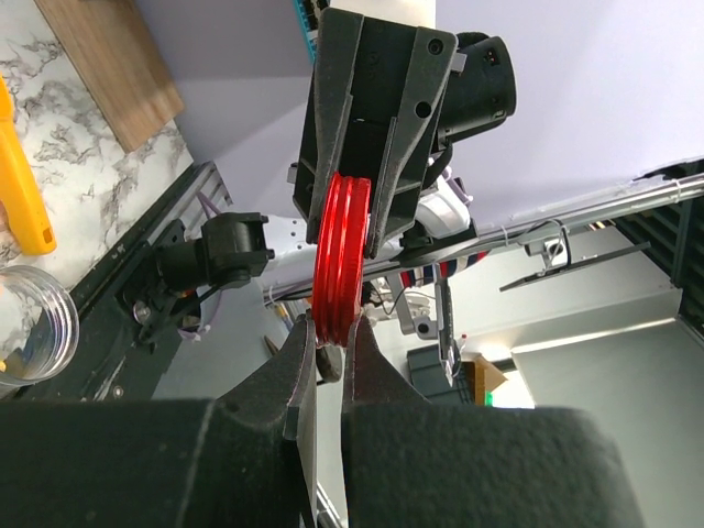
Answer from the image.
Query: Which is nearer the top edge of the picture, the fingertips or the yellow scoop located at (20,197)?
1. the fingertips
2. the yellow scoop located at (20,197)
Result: 2.
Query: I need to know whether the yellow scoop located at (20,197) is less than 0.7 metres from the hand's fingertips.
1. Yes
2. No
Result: 1.
